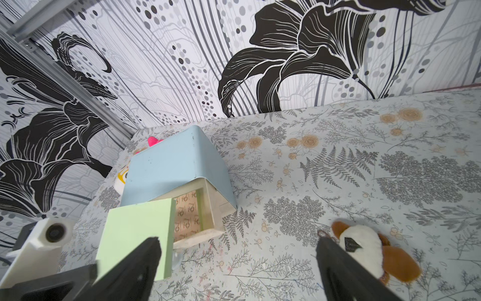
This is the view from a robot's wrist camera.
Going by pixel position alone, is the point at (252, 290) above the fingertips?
No.
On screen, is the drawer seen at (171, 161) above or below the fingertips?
In the photo, the drawer seen at (171, 161) is above the fingertips.
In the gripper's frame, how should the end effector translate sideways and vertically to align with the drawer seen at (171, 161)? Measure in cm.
Shift 13 cm left and 7 cm down.
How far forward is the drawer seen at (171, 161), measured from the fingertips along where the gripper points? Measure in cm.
21 cm more.
